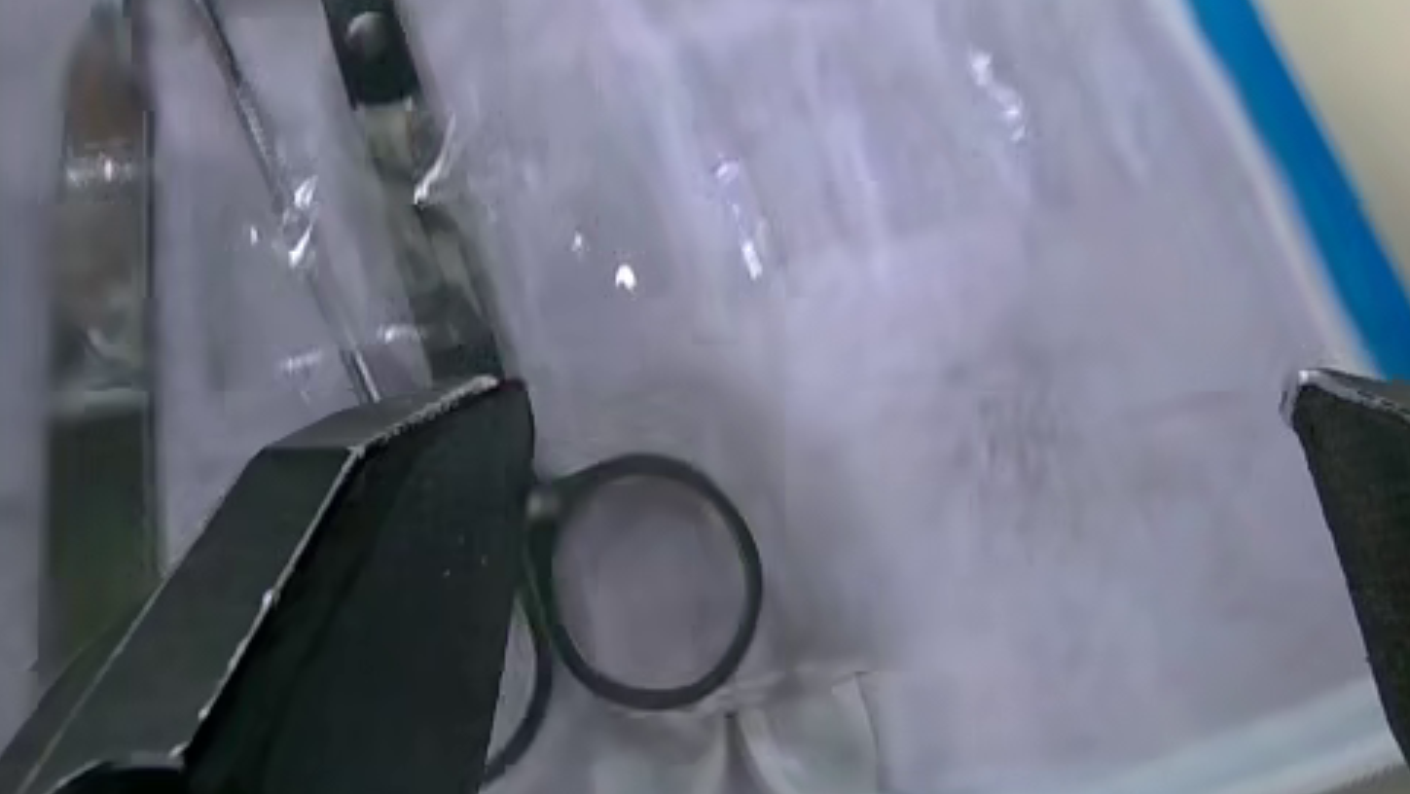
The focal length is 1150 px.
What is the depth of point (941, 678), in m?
0.120
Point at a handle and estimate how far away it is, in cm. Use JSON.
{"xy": [561, 503], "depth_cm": 12.3}
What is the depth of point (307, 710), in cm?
6.0
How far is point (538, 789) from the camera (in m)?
0.113
